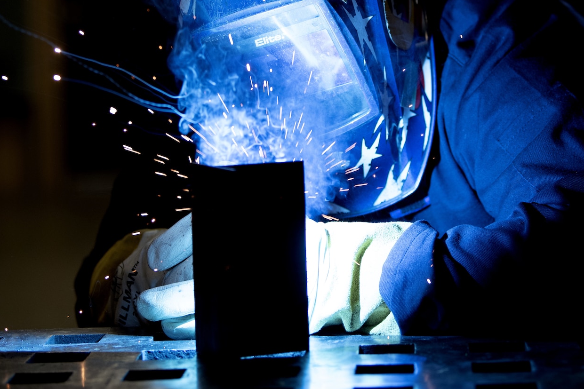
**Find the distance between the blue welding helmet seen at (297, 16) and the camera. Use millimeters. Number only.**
790

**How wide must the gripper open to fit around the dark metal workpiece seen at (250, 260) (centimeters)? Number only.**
7.5

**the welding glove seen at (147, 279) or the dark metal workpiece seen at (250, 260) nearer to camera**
dark metal workpiece

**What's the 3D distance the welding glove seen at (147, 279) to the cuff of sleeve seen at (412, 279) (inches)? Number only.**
9.2

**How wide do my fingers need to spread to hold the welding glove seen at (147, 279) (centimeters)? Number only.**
10.4

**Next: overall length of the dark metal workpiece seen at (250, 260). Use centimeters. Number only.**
12.8

